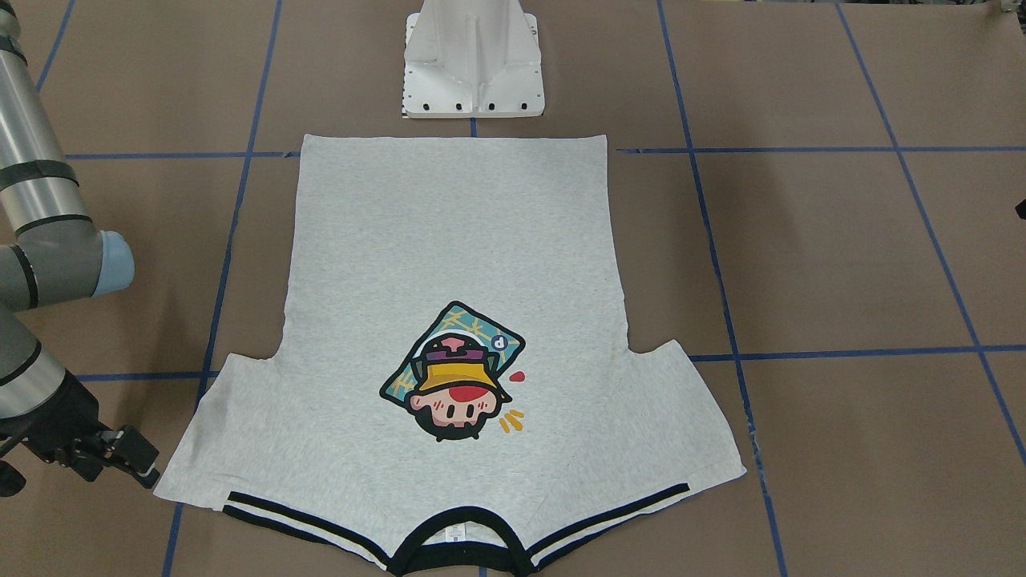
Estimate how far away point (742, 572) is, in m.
0.726
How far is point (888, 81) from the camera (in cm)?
112.4
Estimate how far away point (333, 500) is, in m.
0.745
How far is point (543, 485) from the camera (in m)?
0.761
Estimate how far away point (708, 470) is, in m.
0.777
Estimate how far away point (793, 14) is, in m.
1.188
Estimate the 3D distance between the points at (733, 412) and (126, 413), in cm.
87.3
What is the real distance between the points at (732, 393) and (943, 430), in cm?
31.1
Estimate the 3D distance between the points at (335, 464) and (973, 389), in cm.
96.0
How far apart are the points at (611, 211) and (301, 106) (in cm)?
60.0
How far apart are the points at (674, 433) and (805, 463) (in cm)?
18.8
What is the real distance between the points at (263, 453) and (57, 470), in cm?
27.6
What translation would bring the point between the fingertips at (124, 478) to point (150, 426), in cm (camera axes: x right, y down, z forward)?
-2.7, -4.2, 9.0
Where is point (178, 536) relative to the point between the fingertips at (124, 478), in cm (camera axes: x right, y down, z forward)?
4.6, 8.8, 3.4
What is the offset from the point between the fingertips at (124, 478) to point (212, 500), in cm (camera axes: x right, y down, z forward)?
8.6, 4.4, 4.2
